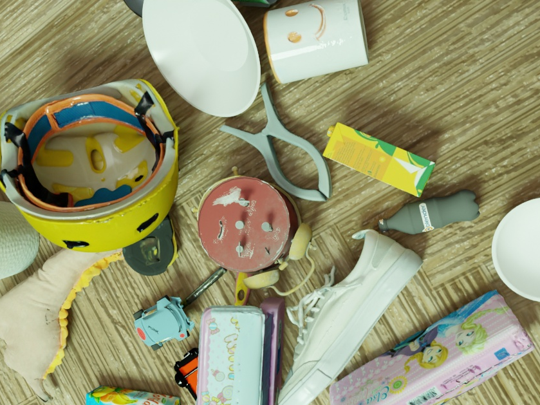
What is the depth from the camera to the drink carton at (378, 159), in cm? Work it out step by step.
Edges: (327, 135), (429, 179)
Real size across the view: about 12.6 cm
Size in pixels = sqrt((429 - 327)^2 + (179 - 135)^2) = 111 px
Focal length: about 590 px
Depth = focal length * real size / size in pixels = 590 * 12.6 / 111 = 67.0 cm
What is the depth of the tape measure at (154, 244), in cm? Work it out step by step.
Edges: (126, 262), (173, 227)
Real size across the view: about 7.5 cm
Size in pixels = sqrt((173 - 126)^2 + (262 - 227)^2) = 59 px
Depth = focal length * real size / size in pixels = 590 * 7.5 / 59 = 75.0 cm
